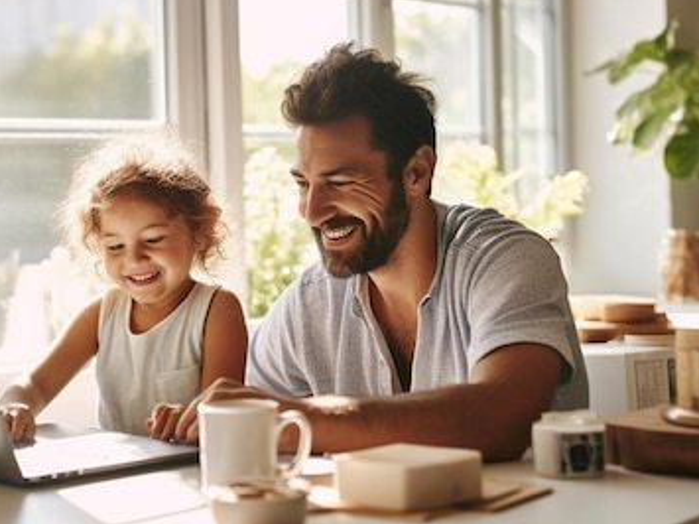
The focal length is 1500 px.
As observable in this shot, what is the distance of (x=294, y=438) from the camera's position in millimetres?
1954

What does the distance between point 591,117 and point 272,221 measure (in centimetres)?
158

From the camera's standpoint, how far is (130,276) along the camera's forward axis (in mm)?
2436

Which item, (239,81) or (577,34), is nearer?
(239,81)

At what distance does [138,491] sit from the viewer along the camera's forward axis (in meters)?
1.78

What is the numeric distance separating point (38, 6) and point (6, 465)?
1550 mm

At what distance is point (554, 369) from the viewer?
2.01 meters

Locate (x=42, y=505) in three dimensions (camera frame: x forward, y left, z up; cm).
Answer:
(171, 35, -28)

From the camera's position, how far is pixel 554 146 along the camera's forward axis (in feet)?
15.9

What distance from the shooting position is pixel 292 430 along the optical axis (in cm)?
195

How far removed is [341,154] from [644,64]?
2620 millimetres

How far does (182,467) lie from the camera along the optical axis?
1.95 meters

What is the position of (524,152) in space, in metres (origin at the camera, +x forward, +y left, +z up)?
(4.72, -0.55, 0.34)

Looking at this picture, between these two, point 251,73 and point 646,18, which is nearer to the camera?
point 251,73

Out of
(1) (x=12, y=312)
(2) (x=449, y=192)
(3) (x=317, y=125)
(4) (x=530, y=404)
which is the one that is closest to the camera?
(4) (x=530, y=404)

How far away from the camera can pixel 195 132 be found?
3.50 m

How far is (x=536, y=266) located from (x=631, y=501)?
57 cm

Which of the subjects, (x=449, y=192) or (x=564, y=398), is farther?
(x=449, y=192)

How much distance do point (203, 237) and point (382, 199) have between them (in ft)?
1.23

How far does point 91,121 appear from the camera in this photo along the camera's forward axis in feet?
10.7

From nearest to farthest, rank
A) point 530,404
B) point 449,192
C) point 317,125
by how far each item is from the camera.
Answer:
1. point 530,404
2. point 317,125
3. point 449,192

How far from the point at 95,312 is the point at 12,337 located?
588mm

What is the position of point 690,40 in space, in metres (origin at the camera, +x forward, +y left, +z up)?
(4.77, -1.08, 0.71)
